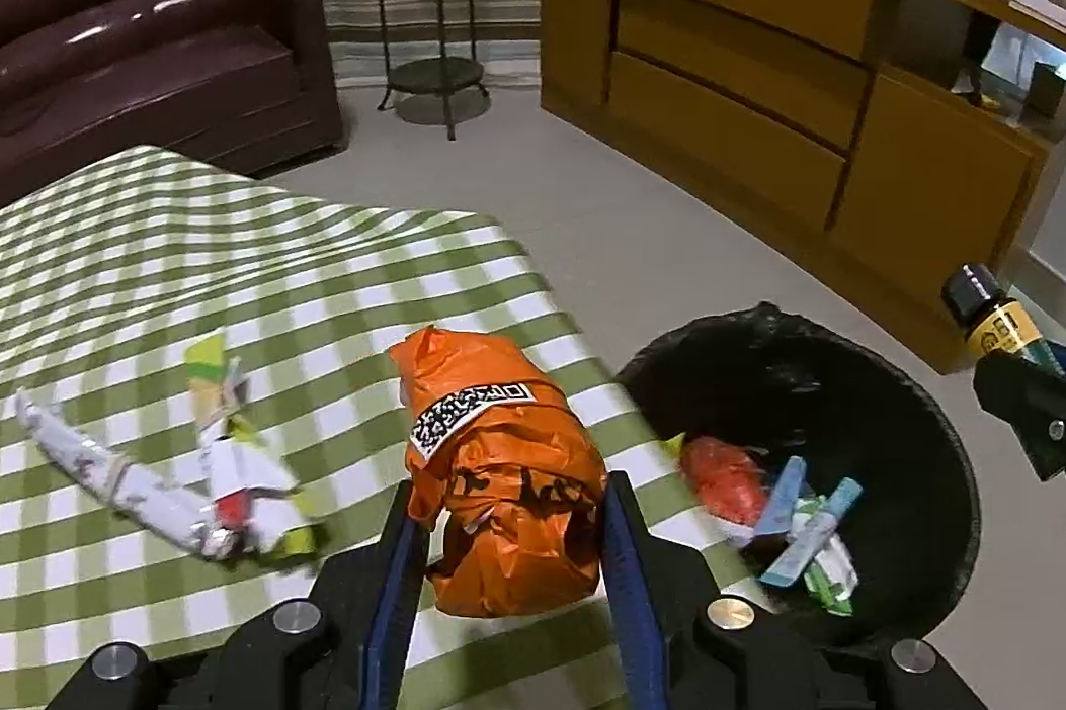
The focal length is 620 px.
Is the crumpled orange plastic bag at [503, 475] broader than 2 cm?
A. Yes
B. No
=> A
Regarding the picture, is the crumpled orange plastic bag at [503, 475] down or up from the wooden cabinet at [807, 100]?
A. up
B. down
=> B
The crumpled orange plastic bag at [503, 475] is the destination. Which way should the bin at [888, 393] be pushed: left or right?
A. right
B. left
=> B
If the yellow-green wrapper stays put, which way does the wooden cabinet at [807, 100] go to reach it, right or left?
A. right
B. left
=> B
in the photo, does the wooden cabinet at [807, 100] have to go down or up to get to the bin at [888, 393]?
A. down
B. up
=> A
